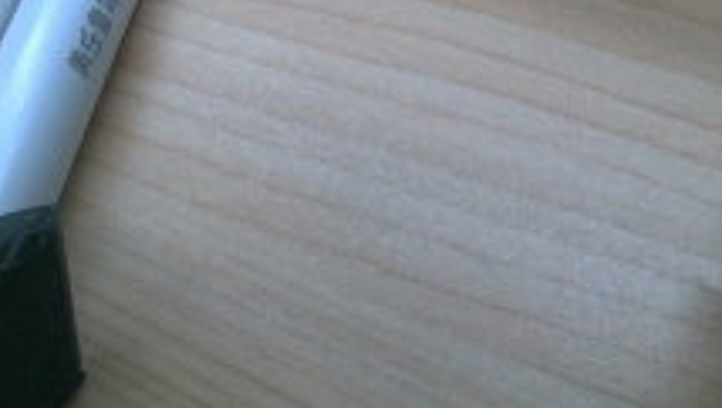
the blue-capped marker seen at (42, 75) depth from viewpoint ... 4 inches
camera range to the surface at (497, 311) ... 4 inches
the surface at (561, 150) depth (from camera) ... 4 inches
the surface at (656, 375) range from camera ... 4 inches
